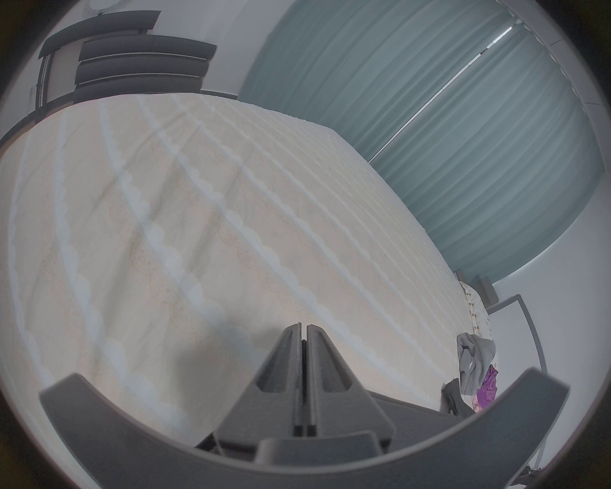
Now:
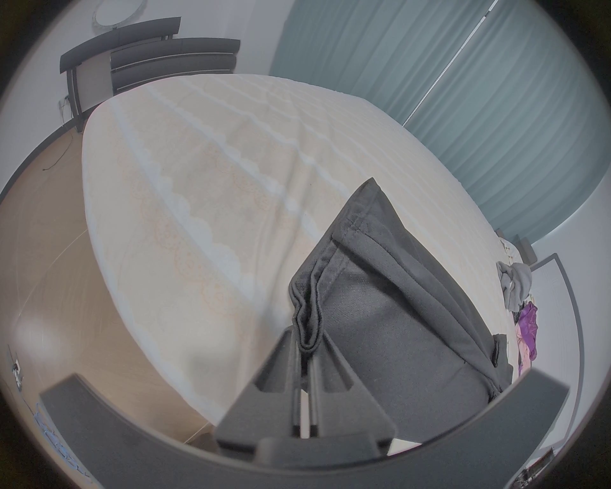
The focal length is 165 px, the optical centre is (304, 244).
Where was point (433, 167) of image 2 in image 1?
[398, 227]
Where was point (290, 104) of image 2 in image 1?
[169, 159]
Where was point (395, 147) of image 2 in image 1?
[349, 215]
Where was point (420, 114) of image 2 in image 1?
[390, 151]
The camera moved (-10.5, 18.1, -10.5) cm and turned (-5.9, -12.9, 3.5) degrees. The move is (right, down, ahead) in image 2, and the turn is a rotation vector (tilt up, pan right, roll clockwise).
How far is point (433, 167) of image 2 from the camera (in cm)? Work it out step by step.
Same point in image 1: (398, 227)
Lens distortion: too large to triangulate
Depth: about 52.6 cm
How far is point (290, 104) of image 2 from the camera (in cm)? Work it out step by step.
Same point in image 1: (169, 159)
Lens distortion: too large to triangulate
Depth: about 28.2 cm
